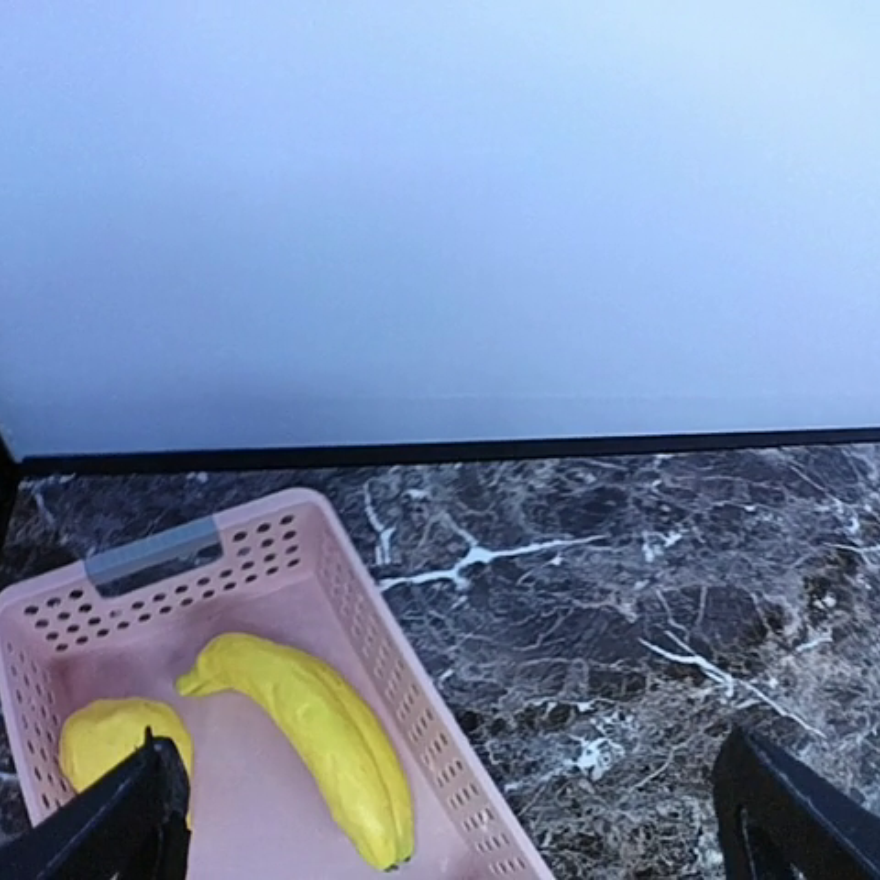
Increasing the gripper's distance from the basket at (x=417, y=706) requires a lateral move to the right.
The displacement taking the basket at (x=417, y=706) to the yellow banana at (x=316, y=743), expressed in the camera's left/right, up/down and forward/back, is 5 cm to the left, 1 cm down and 3 cm back.
